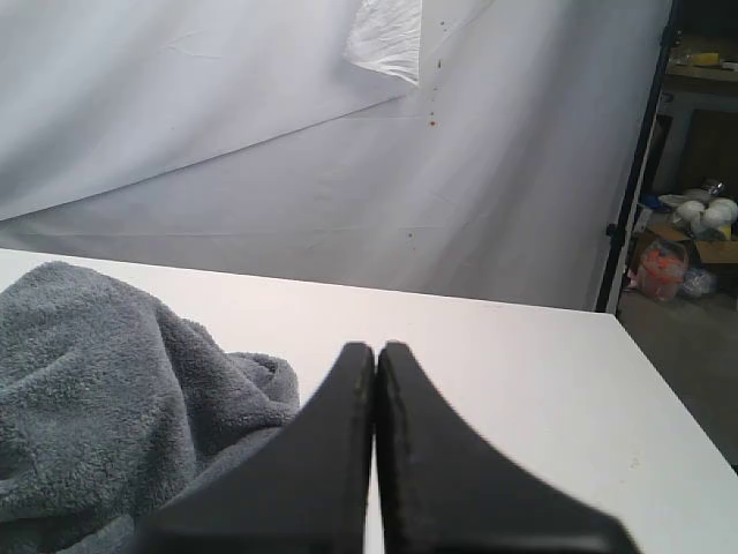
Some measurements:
- Which has the larger depth value, the spot at (172, 337) or the spot at (98, 70)?
- The spot at (98, 70)
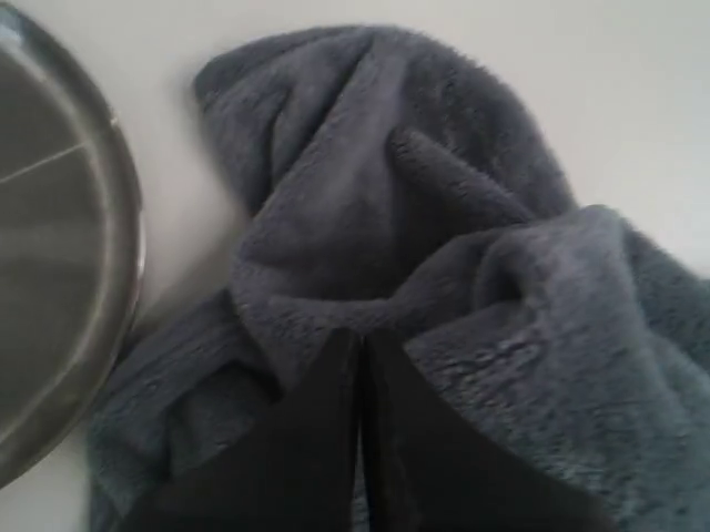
- Which has the larger depth value, the spot at (406, 411) or the spot at (275, 377)?
- The spot at (275, 377)
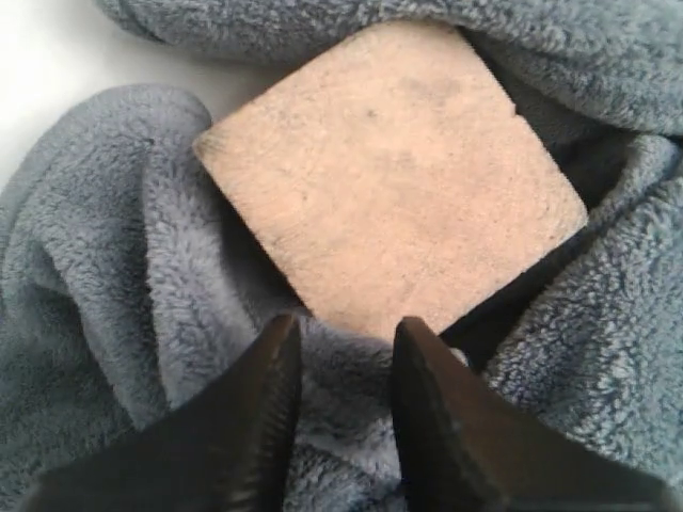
- Which has the larger depth value, the spot at (449, 120) or the spot at (266, 420)?
- The spot at (449, 120)
